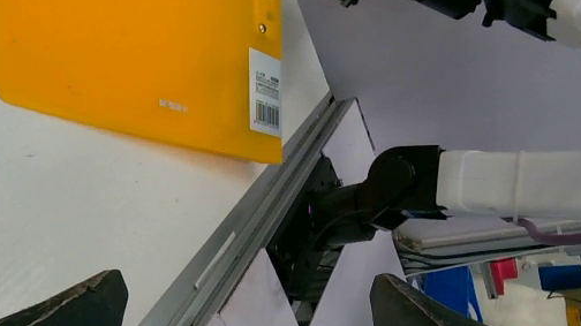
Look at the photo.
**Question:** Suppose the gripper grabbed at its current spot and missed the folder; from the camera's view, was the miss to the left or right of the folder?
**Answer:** right

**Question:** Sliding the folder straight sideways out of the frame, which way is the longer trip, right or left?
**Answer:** right

